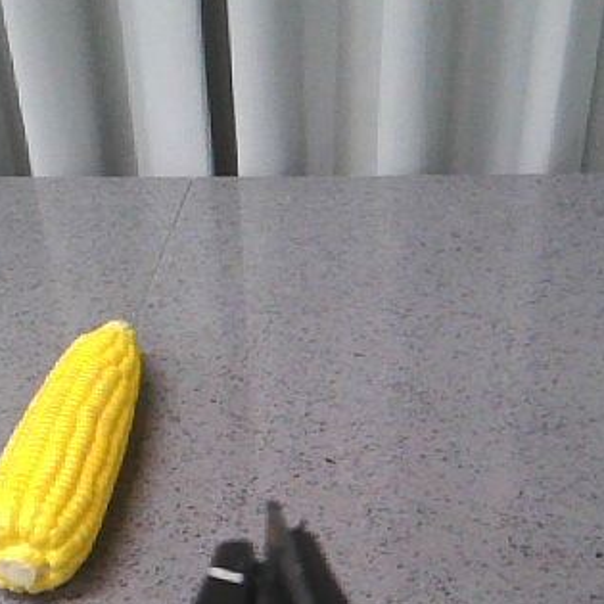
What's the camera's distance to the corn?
37 cm.
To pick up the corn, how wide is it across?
5 cm.
